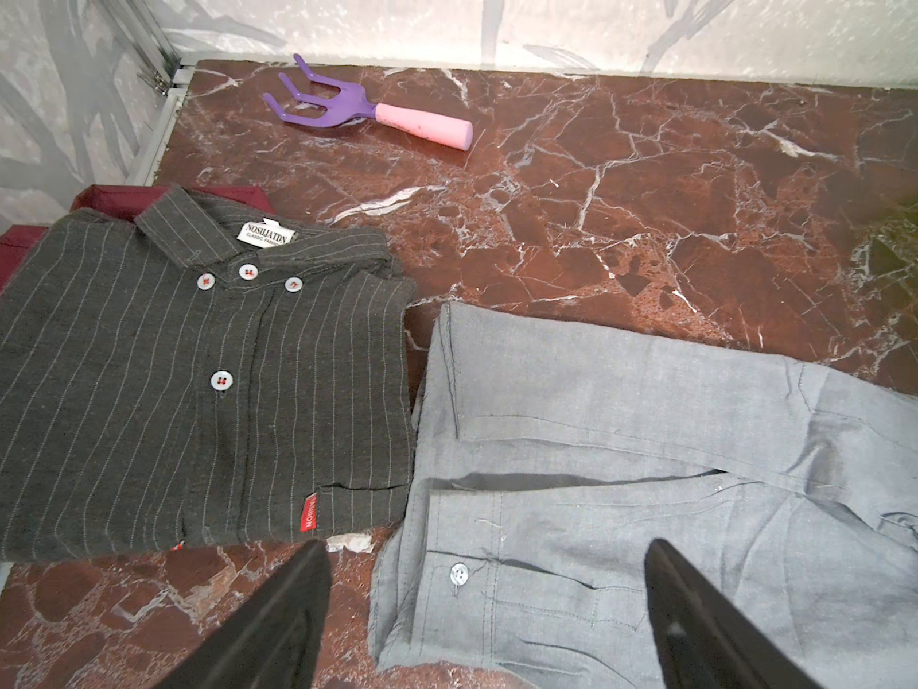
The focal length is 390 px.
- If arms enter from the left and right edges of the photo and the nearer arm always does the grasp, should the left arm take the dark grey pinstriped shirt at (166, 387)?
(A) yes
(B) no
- A
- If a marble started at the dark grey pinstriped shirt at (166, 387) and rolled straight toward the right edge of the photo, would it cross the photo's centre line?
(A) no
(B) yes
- B
